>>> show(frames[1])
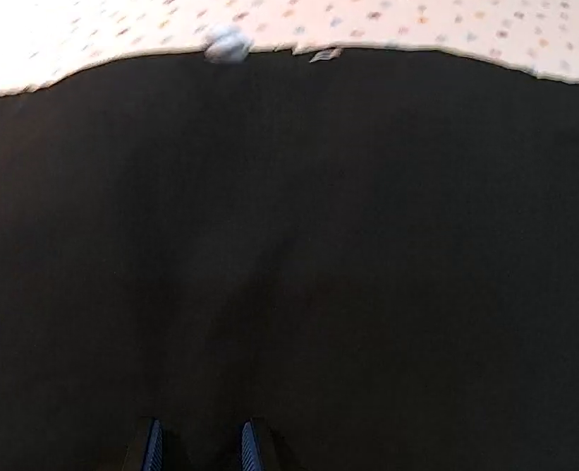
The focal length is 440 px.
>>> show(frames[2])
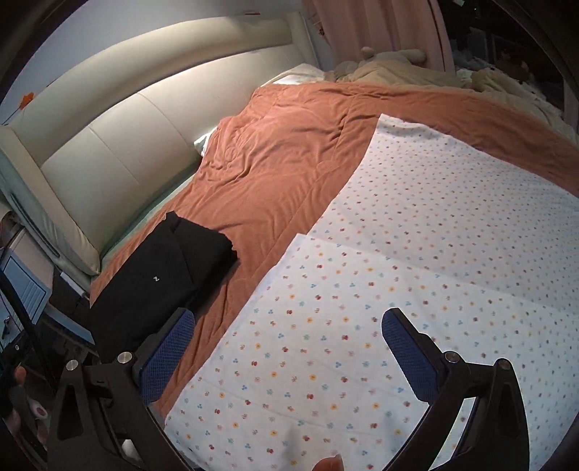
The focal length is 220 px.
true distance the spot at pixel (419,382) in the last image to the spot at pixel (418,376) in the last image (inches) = 0.1
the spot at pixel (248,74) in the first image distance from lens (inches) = 6.6
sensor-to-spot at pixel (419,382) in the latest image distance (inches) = 2.7
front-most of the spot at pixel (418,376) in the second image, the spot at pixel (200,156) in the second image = spot at pixel (418,376) in the second image
